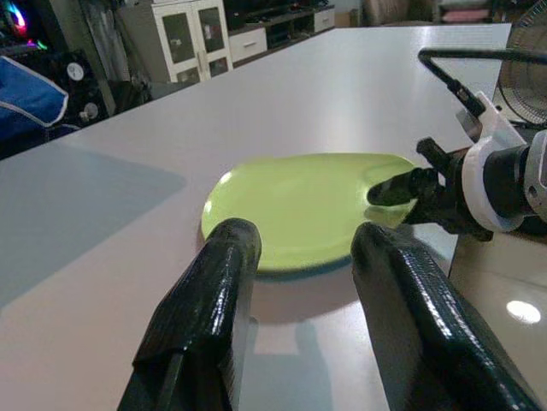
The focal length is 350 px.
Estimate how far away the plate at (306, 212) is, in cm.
32.9
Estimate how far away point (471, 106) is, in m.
0.26
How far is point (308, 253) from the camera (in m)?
0.30
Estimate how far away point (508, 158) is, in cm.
22.0
